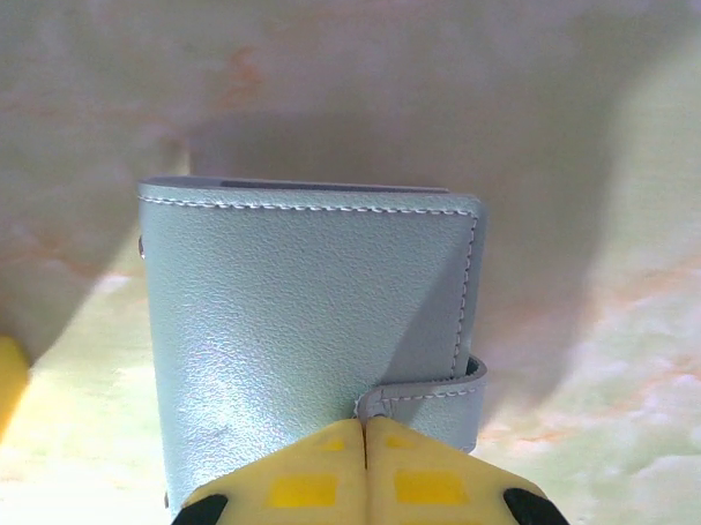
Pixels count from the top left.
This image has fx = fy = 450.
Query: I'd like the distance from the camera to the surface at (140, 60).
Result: Approx. 4.1 inches
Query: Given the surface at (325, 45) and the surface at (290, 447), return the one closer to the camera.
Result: The surface at (290, 447)
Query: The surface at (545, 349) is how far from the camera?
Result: Approx. 4.9 inches
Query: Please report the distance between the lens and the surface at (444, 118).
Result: Approx. 4.2 inches
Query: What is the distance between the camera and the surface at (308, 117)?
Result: Approx. 4.2 inches
